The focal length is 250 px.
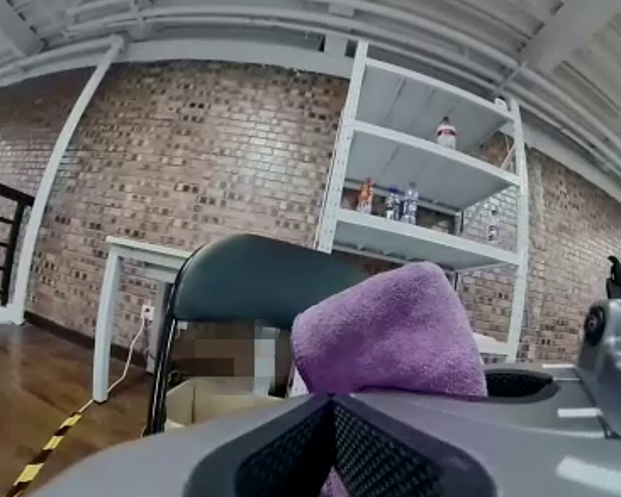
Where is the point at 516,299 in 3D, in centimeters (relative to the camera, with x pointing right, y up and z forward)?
(97.2, -22.4, 98.5)

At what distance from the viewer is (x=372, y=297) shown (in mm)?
115

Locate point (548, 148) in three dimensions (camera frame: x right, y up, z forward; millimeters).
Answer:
(2392, 1086, 1944)

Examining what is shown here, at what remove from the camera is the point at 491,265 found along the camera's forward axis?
117.1cm

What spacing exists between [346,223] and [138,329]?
149.2 centimetres

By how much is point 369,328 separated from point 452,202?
1787 mm

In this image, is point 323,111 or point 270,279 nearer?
point 270,279

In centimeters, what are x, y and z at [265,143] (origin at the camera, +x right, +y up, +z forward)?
(-31.3, 73.1, 172.3)

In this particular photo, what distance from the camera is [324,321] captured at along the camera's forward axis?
11.9 cm

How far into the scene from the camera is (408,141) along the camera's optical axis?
1059 millimetres

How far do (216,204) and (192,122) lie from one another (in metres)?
0.694

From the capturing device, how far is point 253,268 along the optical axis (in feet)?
1.514

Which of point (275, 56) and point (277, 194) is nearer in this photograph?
point (277, 194)

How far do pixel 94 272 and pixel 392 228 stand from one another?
194.6 cm

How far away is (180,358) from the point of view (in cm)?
141.4

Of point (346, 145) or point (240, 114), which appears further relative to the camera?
point (240, 114)

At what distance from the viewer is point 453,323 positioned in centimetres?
10.6

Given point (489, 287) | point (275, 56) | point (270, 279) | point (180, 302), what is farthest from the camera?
point (275, 56)

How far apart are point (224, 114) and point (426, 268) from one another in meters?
2.034

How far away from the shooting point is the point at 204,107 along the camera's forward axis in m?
1.758

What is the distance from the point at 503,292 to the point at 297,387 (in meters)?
1.725

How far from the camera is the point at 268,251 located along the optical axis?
0.496m

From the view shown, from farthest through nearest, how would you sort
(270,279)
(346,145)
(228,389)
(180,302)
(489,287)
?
(489,287) → (346,145) → (228,389) → (270,279) → (180,302)
